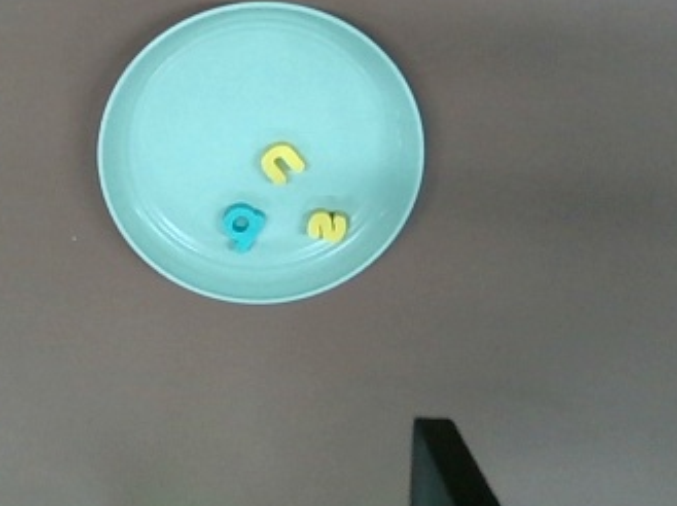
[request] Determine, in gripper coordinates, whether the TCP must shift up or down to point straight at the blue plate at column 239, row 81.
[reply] Up.
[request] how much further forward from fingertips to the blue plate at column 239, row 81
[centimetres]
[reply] 33.2 cm.
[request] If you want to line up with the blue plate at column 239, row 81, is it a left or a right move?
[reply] Right.
